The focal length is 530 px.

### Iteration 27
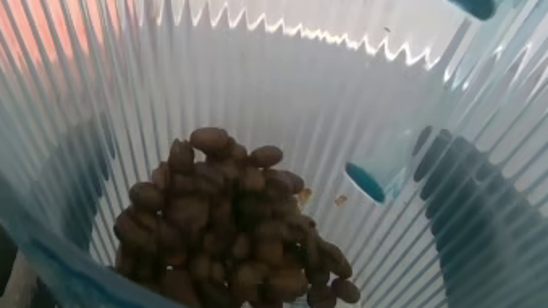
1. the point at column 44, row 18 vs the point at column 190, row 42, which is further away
The point at column 190, row 42 is more distant.
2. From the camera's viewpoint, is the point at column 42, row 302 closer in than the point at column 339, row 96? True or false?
True.
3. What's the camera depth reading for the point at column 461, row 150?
Looks like 12.6cm.

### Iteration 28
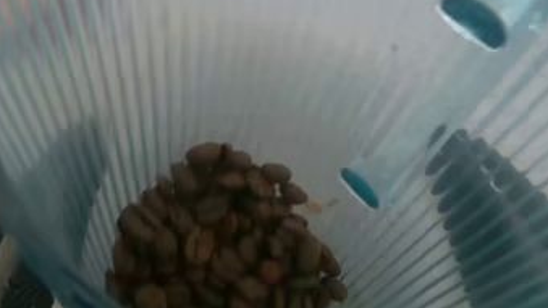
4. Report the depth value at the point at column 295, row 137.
15.0cm or so.
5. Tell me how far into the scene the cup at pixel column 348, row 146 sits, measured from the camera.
About 14.7cm from the camera.
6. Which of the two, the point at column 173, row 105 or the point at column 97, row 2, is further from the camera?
The point at column 173, row 105 sits farther back.
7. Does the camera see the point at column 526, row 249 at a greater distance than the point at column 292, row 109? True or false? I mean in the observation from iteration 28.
False.
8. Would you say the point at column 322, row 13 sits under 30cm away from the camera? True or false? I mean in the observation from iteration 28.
True.

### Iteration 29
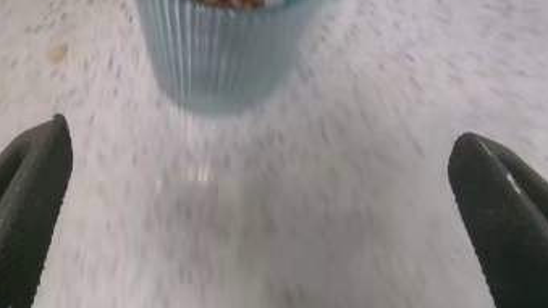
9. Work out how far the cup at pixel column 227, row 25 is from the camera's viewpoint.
Close to 19.6cm.
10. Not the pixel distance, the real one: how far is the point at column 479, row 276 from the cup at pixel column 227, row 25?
Close to 18.6cm.
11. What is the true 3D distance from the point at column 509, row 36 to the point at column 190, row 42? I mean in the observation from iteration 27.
Estimated: 7.3cm.
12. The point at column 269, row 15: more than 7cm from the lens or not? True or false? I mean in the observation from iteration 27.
True.
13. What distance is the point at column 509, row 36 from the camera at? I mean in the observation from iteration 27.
Estimated at 11.8cm.
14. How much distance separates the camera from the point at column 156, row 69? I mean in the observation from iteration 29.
Its depth is about 27.1cm.
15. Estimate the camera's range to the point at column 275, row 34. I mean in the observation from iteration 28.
13.6cm or so.
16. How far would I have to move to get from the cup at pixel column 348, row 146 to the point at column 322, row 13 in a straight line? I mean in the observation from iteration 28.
About 3.6cm, straight-line.
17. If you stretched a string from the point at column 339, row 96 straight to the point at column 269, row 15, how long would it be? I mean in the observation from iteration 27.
About 2.9cm apart.
